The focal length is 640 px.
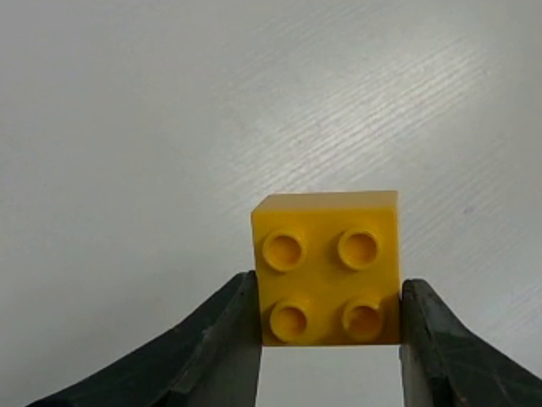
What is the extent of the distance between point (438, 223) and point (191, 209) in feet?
0.529

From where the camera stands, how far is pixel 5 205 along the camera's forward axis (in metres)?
0.385

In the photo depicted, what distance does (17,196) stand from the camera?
38.6 centimetres

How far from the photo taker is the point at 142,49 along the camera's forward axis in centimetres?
39.9

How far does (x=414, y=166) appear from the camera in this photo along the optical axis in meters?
0.417

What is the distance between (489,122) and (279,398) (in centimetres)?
23.1

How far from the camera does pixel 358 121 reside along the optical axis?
0.414 m

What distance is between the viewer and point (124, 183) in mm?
394

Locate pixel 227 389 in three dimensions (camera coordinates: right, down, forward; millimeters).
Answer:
(-7, 31, 107)

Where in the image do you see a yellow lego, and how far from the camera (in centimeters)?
(326,261), 13.8 centimeters

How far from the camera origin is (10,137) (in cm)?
38.8

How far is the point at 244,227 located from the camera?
40.1cm

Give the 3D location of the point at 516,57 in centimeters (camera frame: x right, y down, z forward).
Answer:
(17.2, -10.3, 43.1)

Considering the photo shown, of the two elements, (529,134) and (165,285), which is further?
(529,134)

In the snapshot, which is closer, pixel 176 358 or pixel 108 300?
pixel 176 358

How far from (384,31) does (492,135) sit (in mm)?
102

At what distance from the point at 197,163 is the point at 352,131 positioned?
0.101 meters

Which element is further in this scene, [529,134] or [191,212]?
[529,134]
